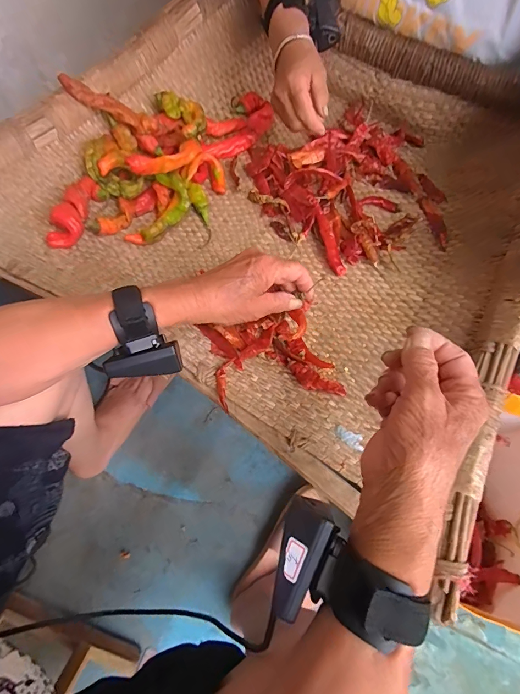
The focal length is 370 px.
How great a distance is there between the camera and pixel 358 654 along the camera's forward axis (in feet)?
0.66

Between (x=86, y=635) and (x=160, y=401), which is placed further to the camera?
(x=160, y=401)

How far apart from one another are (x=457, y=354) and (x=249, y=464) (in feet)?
1.81

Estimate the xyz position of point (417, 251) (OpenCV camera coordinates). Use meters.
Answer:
(0.216, -0.131, 0.513)

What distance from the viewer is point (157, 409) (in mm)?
768

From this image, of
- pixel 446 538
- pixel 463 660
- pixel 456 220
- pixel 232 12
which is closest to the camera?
pixel 446 538

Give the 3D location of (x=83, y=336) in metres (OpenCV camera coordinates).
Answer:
(-0.143, -0.009, 0.304)

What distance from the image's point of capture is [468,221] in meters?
0.51

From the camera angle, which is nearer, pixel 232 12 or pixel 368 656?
pixel 368 656

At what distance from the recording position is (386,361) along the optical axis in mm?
281

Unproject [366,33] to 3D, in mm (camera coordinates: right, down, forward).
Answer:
(154, -455, 542)

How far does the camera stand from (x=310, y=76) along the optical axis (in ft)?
1.49

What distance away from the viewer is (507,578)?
1.736 ft

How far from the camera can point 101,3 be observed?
2.848 ft

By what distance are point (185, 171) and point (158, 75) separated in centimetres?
15.0

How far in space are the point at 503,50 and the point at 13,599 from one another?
1098 millimetres

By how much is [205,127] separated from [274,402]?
0.40m

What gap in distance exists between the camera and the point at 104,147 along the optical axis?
46.6 cm

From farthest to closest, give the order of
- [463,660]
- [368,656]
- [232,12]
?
[463,660], [232,12], [368,656]

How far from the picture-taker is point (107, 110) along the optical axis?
46.3 centimetres

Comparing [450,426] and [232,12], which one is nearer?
[450,426]

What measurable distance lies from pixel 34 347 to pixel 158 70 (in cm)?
45.7

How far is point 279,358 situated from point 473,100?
490 millimetres
